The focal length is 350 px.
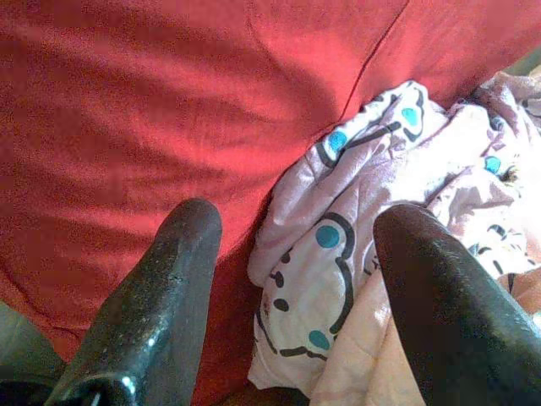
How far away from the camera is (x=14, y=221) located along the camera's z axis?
178 mm

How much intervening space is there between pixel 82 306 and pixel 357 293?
0.276 meters

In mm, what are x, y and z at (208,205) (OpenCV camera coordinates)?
(-18, 1, 98)

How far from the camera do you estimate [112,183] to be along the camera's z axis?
17.7cm

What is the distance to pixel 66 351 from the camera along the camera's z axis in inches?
15.43

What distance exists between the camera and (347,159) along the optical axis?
39.0cm

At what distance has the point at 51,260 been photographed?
22.1 cm

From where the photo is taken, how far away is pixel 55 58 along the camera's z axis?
115 millimetres

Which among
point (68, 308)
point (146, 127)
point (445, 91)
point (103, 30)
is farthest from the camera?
point (445, 91)

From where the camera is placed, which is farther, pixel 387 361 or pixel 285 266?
pixel 285 266

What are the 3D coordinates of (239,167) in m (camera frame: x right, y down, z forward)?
(-0.023, -0.026, 0.249)

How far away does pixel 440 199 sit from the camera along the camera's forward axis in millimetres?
391

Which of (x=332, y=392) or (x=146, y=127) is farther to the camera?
(x=332, y=392)

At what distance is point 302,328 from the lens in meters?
0.416

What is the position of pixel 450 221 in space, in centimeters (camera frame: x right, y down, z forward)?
(21.7, 2.1, 40.7)

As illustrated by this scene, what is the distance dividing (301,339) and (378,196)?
0.651ft

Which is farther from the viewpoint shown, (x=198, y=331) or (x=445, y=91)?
(x=445, y=91)

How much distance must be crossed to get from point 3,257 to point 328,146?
0.996 feet

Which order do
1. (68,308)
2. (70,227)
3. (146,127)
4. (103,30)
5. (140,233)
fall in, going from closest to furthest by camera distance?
1. (103,30)
2. (146,127)
3. (70,227)
4. (140,233)
5. (68,308)

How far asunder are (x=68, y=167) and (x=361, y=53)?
0.190 metres

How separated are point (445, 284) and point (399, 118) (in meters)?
0.372

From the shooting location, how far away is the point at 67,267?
9.15 inches

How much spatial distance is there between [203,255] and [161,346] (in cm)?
2.7
